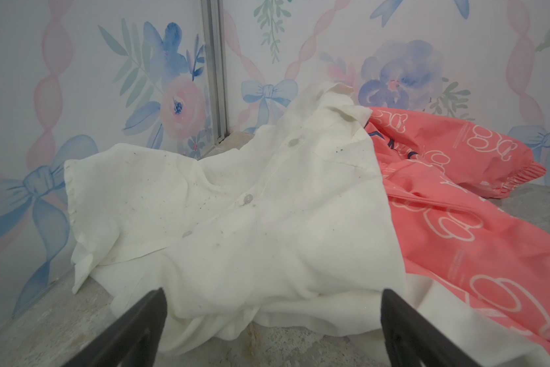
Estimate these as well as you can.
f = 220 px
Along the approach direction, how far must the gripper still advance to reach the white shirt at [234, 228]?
3.3 inches forward.

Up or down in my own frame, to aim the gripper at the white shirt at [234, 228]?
Shift down.

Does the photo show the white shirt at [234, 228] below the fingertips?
No.

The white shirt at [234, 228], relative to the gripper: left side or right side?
The white shirt at [234, 228]? left.

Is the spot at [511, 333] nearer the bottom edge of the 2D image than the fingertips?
Yes.

